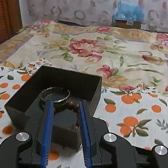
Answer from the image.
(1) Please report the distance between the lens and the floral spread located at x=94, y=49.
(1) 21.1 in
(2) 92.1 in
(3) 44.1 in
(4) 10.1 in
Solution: 3
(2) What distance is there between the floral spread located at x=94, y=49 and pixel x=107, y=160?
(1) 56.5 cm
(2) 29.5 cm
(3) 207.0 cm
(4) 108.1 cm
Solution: 4
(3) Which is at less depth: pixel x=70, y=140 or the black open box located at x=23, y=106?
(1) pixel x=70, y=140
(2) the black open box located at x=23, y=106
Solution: 1
